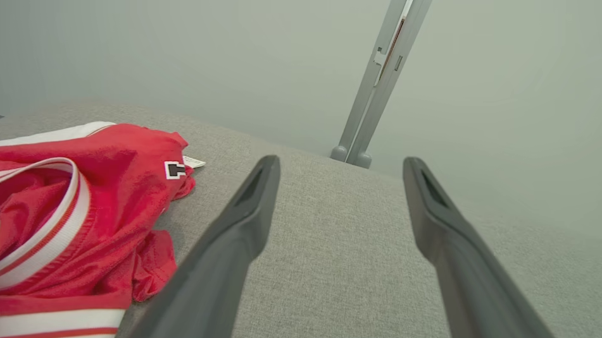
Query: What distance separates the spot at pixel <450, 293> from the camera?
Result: approx. 68 mm
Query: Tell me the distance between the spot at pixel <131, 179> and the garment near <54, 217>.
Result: approx. 43 mm
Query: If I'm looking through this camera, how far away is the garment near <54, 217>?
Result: approx. 178 mm
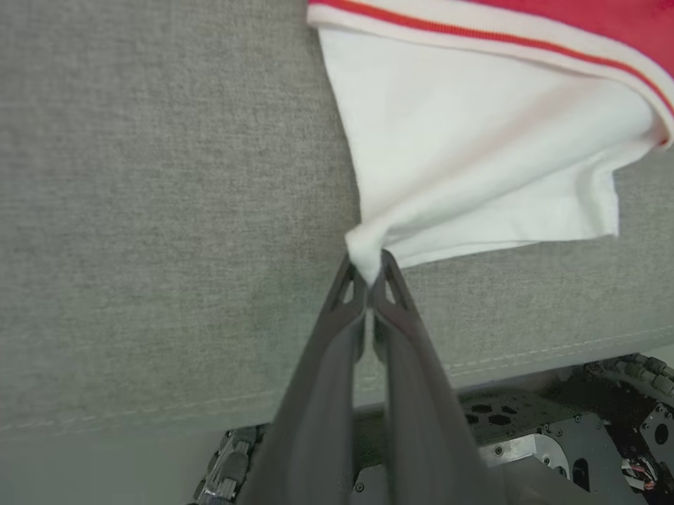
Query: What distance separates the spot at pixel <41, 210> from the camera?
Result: approx. 100 mm
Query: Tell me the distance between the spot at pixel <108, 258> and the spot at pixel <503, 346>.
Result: approx. 145 mm
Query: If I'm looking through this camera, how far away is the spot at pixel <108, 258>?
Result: approx. 105 mm
